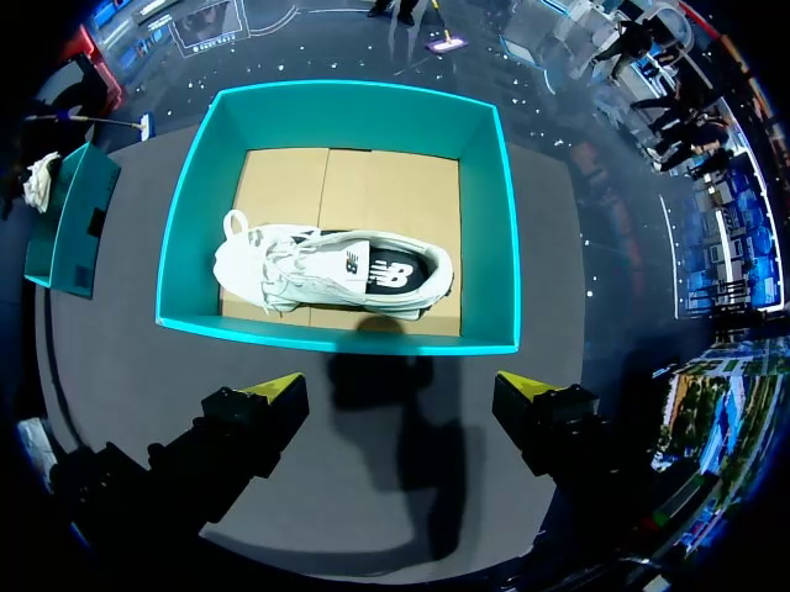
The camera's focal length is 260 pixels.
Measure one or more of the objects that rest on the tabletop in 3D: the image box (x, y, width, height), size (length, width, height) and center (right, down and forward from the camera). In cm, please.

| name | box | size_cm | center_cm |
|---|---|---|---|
| teal box | [156, 80, 365, 275] | [38.7, 30.7, 14.3] | [-7.5, -10.2, 28.7] |

